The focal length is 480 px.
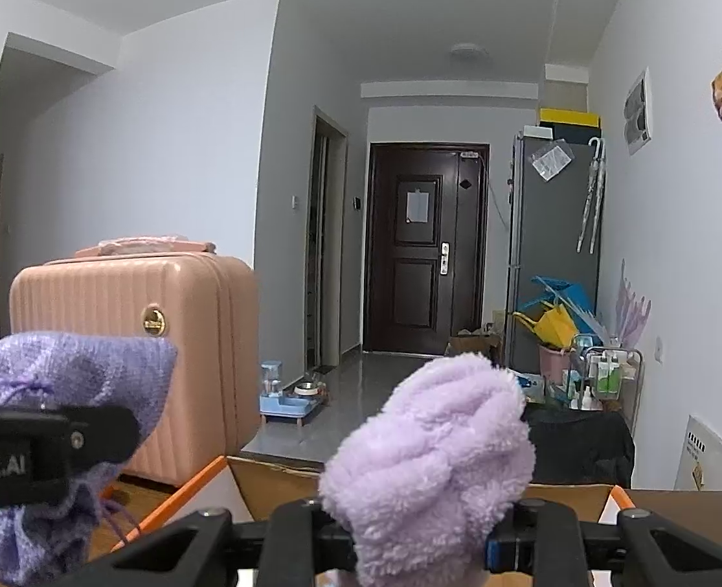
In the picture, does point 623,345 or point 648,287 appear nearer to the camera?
point 648,287

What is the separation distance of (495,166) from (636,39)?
2.629m

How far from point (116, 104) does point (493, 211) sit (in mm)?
3438

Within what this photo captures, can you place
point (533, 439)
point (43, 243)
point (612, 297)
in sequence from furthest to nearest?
point (43, 243)
point (612, 297)
point (533, 439)

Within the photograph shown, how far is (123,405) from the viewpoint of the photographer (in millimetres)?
156

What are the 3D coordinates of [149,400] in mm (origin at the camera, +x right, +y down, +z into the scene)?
(-81, 37, 167)

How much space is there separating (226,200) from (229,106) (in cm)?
58.9

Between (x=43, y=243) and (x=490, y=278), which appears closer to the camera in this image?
(x=43, y=243)

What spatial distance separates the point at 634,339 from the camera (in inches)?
72.16

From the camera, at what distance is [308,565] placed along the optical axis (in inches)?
2.72

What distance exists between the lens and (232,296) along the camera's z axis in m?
0.480

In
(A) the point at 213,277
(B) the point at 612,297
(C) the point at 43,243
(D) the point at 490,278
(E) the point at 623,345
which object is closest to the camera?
(A) the point at 213,277

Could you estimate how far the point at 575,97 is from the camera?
3.183m

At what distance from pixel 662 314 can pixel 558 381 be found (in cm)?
92.1

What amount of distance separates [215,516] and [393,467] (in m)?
0.038

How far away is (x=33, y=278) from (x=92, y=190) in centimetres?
310.6

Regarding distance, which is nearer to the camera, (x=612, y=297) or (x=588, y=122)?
(x=612, y=297)

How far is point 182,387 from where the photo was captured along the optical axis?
1.380 ft

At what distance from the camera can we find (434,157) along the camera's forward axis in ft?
15.056

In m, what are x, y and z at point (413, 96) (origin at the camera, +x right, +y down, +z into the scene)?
(0.449, -1.905, 4.362)

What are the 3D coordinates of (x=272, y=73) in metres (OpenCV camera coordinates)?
(-0.565, -1.345, 2.695)

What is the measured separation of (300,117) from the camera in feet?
10.460

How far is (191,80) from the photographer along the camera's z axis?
9.120 ft
